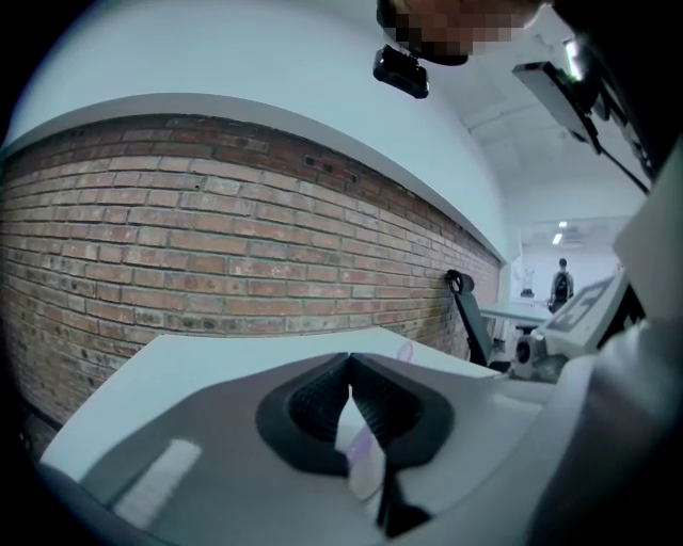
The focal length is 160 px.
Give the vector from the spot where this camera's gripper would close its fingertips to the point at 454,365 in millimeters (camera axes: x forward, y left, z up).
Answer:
(239, -287, -195)

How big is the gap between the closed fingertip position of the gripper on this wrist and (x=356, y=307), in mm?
514

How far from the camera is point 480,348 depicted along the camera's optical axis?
2.053 feet

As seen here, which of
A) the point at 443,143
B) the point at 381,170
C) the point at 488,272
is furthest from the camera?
the point at 488,272

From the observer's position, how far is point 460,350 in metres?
1.224

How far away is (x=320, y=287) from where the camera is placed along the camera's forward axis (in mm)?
540

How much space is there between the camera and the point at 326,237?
0.546 metres

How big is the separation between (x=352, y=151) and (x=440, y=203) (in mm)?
573

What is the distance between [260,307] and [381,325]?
1.631ft

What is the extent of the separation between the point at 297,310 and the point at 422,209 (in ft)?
2.725

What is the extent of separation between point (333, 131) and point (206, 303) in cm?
64.5

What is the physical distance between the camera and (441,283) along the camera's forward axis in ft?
3.087

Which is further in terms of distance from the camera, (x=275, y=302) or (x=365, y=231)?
(x=365, y=231)

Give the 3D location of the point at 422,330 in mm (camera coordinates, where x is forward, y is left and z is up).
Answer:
(851, -450, -331)

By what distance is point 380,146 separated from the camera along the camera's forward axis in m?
0.496

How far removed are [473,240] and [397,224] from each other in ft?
3.643

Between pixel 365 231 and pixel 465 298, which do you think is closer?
pixel 365 231

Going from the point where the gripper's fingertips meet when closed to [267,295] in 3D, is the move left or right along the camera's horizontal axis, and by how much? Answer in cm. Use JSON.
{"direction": "left", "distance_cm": 24.0}

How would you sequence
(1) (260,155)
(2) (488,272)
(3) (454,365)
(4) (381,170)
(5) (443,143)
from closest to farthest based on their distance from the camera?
(3) (454,365) → (1) (260,155) → (4) (381,170) → (5) (443,143) → (2) (488,272)

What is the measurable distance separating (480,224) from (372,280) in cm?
117.4

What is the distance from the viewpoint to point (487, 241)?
122.6 cm

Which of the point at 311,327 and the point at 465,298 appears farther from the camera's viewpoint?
the point at 465,298

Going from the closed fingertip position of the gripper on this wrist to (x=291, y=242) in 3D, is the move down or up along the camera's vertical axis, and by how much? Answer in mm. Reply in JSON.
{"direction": "up", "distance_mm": 151}

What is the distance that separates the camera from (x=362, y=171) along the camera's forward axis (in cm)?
61.5

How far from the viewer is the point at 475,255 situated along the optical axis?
1.303 metres

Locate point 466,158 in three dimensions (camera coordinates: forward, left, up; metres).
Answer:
(1.012, -1.062, 1.000)

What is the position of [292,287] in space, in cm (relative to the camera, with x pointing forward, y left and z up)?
(49.4, 16.3, -4.5)
